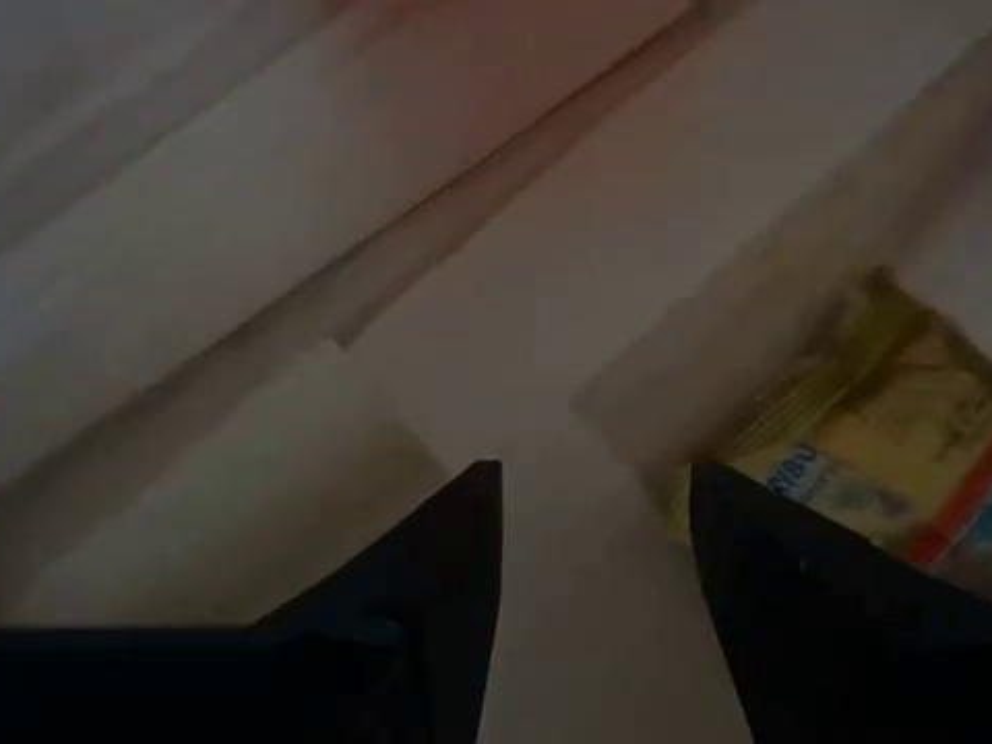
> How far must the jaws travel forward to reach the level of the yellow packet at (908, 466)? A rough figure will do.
2 cm
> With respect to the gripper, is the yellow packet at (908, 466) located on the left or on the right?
right
